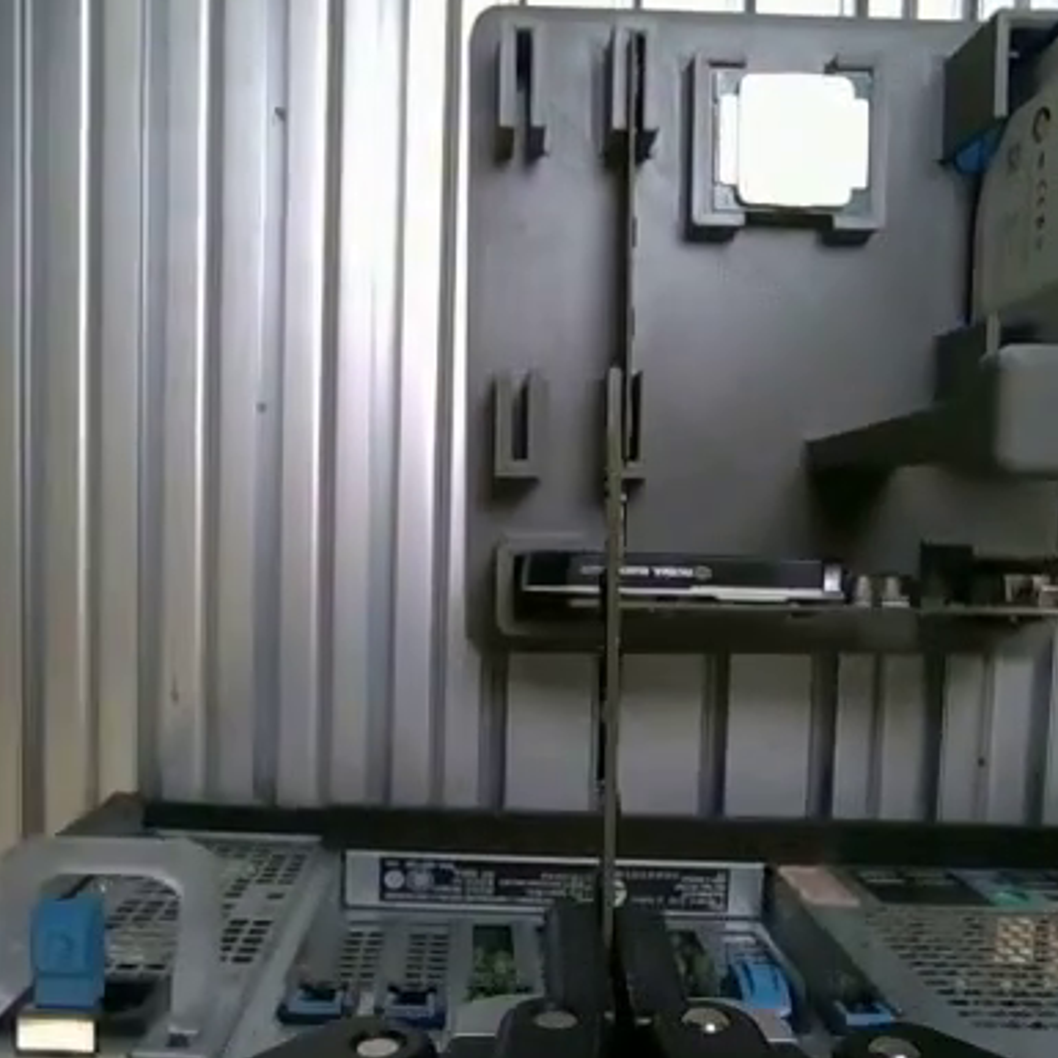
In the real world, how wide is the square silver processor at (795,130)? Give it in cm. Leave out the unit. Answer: 5.0
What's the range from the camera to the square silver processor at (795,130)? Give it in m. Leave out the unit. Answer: 0.350
